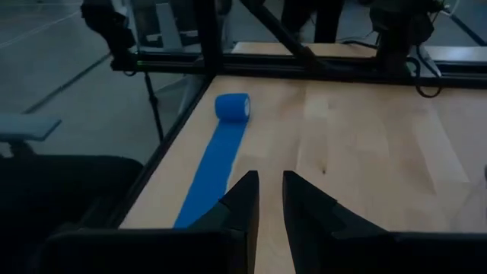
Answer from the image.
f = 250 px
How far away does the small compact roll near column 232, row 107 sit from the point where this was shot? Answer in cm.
41.7 centimeters.

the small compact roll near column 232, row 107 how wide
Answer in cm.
Approximately 5.8 centimeters.

